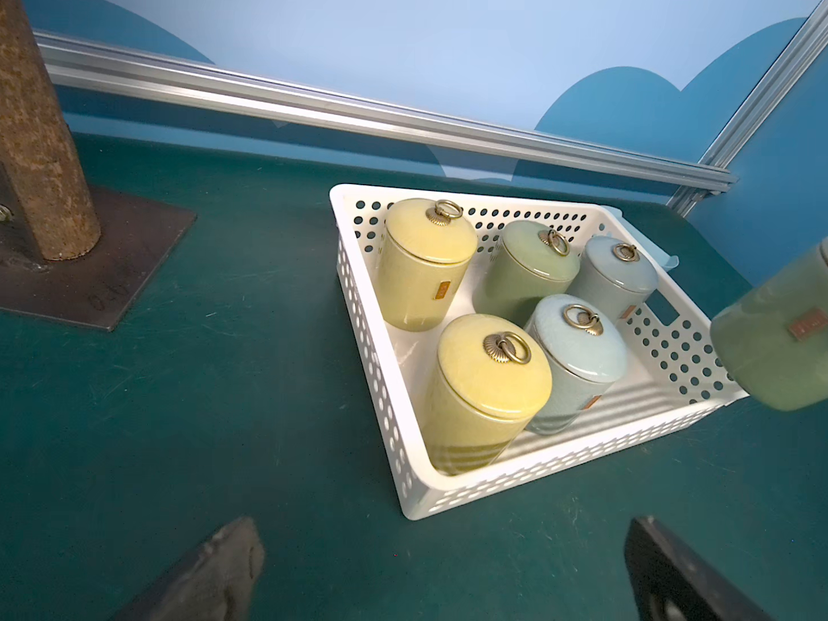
- Coming at the green canister near (533,268) from the side nearest the gripper: is that from the right or left in the image?
[A] right
[B] left
- [B] left
- Suppose someone stood far beyond both objects, looking straight back toward the camera. Which would be nearer to them, the yellow canister near (487,391) or the green canister near (533,268)?
[A] the green canister
[B] the yellow canister
- [A] the green canister
- Suppose a hand presses on the camera-view right side of the green canister near (533,268) and shoves it sideways; will the green canister near (533,268) go toward the gripper or away from the gripper?
[A] toward the gripper
[B] away from the gripper
- [A] toward the gripper
- Compared with the yellow canister near (487,391), does the green canister near (533,268) need the focus ring turned more toward minimum focus?
[A] no
[B] yes
- [A] no
